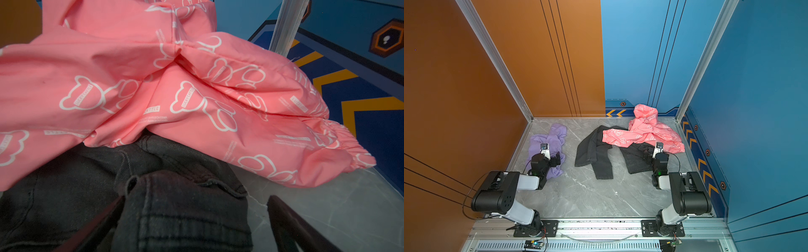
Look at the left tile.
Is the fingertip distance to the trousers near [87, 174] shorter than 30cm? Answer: Yes.
